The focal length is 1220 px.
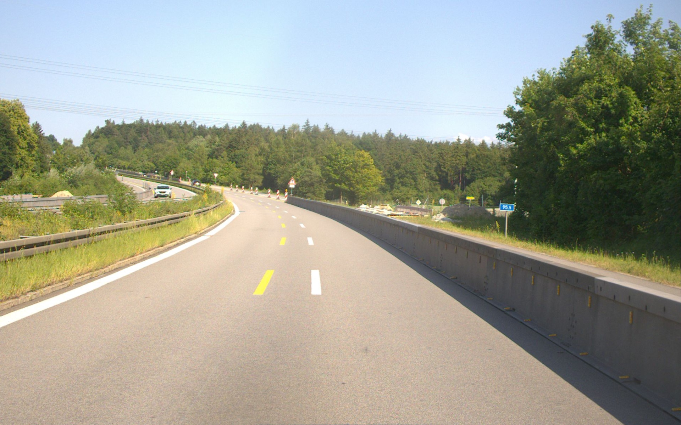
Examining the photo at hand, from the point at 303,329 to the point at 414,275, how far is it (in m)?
8.88

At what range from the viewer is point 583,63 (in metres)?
60.0

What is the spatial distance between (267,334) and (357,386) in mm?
3621

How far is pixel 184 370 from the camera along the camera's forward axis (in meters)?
10.4

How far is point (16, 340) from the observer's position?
12.4m

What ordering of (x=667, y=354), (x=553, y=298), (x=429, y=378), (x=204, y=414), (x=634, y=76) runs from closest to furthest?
(x=204, y=414) → (x=667, y=354) → (x=429, y=378) → (x=553, y=298) → (x=634, y=76)

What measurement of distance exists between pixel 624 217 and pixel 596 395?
4023 centimetres

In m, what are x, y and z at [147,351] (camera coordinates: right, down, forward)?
(-1.82, 1.37, 11.65)

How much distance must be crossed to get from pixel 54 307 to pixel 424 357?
6.50 metres

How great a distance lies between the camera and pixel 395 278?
71.1ft

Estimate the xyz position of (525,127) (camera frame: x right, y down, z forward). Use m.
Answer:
(10.67, -4.57, 69.22)

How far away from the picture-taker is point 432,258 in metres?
27.6

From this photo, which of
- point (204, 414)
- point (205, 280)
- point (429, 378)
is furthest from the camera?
point (205, 280)

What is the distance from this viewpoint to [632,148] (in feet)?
151

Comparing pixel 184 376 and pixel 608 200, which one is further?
pixel 608 200

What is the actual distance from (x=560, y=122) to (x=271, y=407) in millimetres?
50800

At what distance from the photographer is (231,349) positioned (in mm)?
11860

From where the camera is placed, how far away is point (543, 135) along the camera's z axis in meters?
64.7

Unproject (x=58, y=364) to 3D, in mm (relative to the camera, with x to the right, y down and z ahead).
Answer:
(-2485, 1379, 10801)

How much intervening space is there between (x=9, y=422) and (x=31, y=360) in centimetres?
303

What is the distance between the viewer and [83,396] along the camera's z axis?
9105mm

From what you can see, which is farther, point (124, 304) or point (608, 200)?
point (608, 200)

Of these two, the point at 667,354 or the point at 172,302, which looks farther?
the point at 172,302
